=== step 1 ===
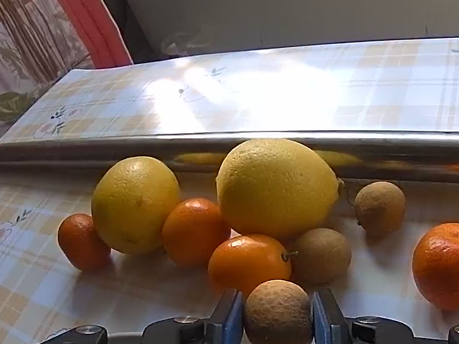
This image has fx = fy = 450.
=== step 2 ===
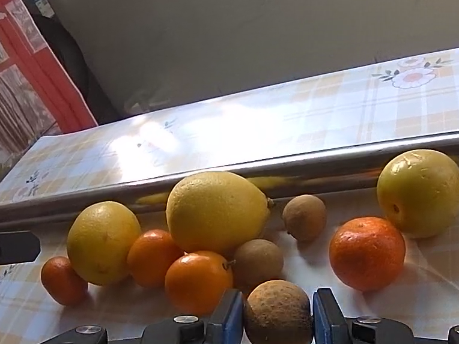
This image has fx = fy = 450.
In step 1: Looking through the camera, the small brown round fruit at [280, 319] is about 124 mm away.
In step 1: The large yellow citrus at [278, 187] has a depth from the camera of 215 mm.
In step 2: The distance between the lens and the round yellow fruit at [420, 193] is 217 mm.
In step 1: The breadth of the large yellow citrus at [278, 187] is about 63 mm.
